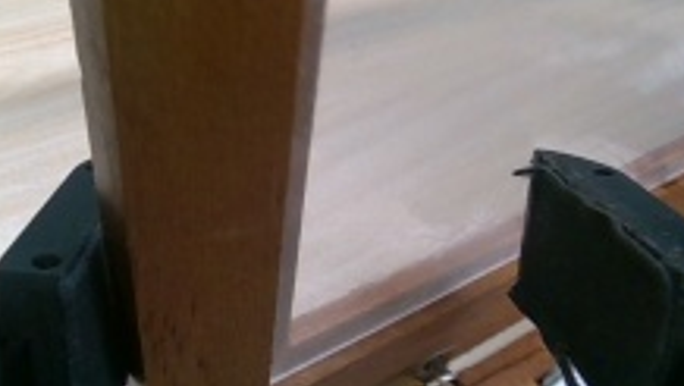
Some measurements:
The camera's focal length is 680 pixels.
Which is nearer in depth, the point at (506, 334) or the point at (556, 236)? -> The point at (556, 236).
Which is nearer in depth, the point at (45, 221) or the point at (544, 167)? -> The point at (45, 221).
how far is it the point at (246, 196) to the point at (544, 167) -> 50 mm.
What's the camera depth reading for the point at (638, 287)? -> 79 mm.
